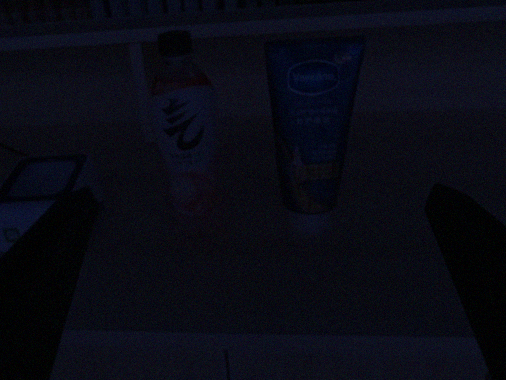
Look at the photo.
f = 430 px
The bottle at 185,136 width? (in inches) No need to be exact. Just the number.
2
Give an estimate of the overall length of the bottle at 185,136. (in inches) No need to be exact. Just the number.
7
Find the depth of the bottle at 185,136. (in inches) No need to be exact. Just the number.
15
